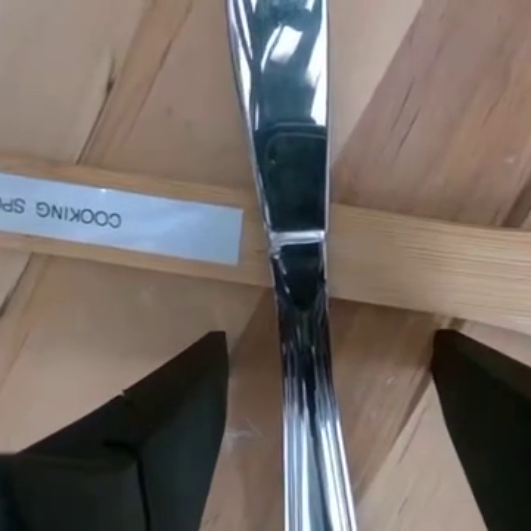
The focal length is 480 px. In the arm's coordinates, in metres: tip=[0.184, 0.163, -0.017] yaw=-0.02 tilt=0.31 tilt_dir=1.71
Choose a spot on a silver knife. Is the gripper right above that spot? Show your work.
Silver knife: pixel (297, 221)
Spot straight below the gripper: (339, 349)
Gap right in the image ≈ -0.009 m
Gap up in the image ≈ 0.028 m
Image right, in the arm's axes = (cos(yaw), sin(yaw)) = (cos(-0.02), sin(-0.02)) = (1.000, -0.020)
Image up, in the arm's axes = (-sin(yaw), cos(yaw)) = (0.020, 1.000)
Move = gap right × image right + gap up × image up = -0.009 × (1.000, -0.020) + 0.028 × (0.020, 1.000) = (-0.008, 0.028) m
New position = tip + move = (0.184, 0.163) + (-0.008, 0.028) = (0.176, 0.191) m
Distance to move = √((-0.008)² + 0.028²) = 0.029 m
Lined up (within 0.02 m)? 0.029 ≥ 0.02, so no
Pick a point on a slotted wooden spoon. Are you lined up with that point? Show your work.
Slotted wooden spoon: pixel (506, 266)
Spot straight below the gripper: (339, 349)
Gap right in the image ≈ 0.035 m
Gap up in the image ≈ 0.019 m
Image right, in the arm's axes = (cos(yaw), sin(yaw)) = (cos(-0.02), sin(-0.02)) = (1.000, -0.020)
Image up, in the arm's axes = (-sin(yaw), cos(yaw)) = (0.020, 1.000)
Move = gap right × image right + gap up × image up = 0.035 × (1.000, -0.020) + 0.019 × (0.020, 1.000) = (0.035, 0.018) m
New position = tip + move = (0.184, 0.163) + (0.035, 0.018) = (0.219, 0.181) m
Distance to move = √(0.035² + 0.018²) = 0.039 m
Lined up (within 0.02 m)? 0.039 ≥ 0.02, so no
